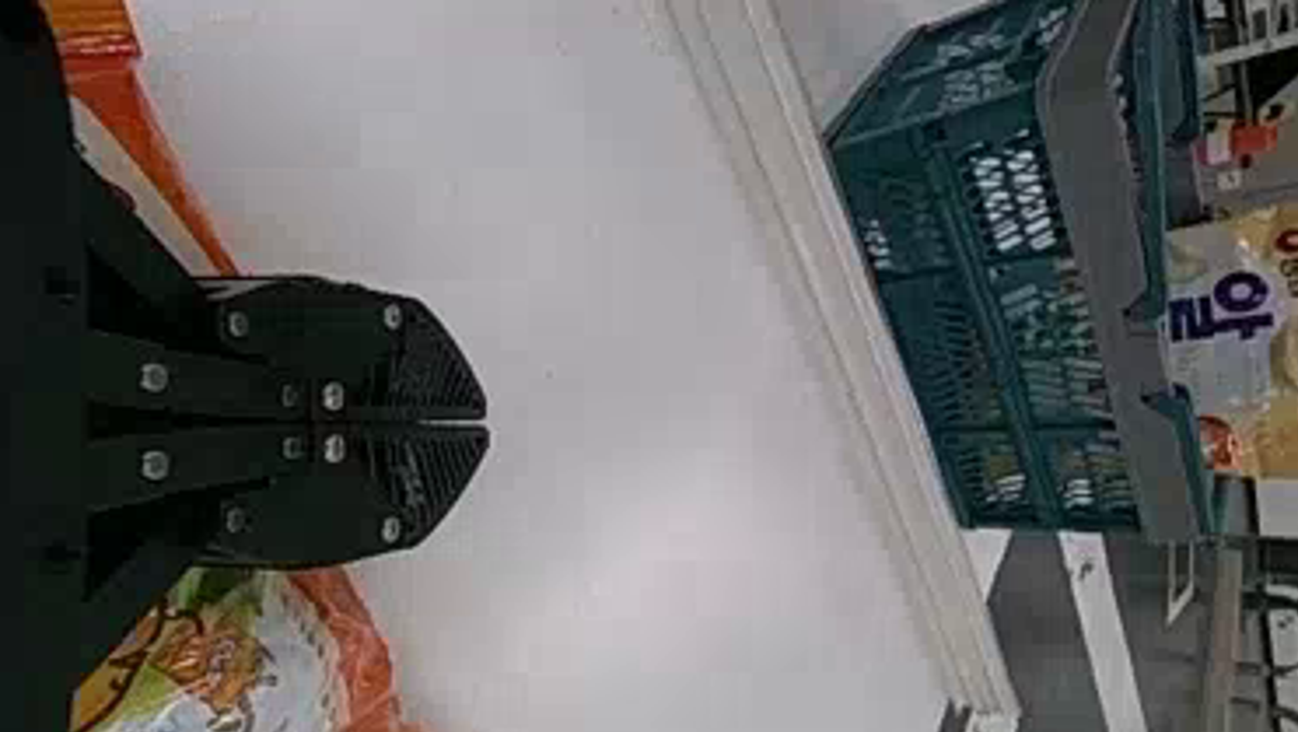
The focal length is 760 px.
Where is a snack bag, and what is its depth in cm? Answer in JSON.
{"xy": [1275, 358], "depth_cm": 43.7}
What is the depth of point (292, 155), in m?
0.208
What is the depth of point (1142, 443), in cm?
42.1
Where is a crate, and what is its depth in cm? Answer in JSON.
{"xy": [1005, 131], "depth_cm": 34.7}
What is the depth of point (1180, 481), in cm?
42.8
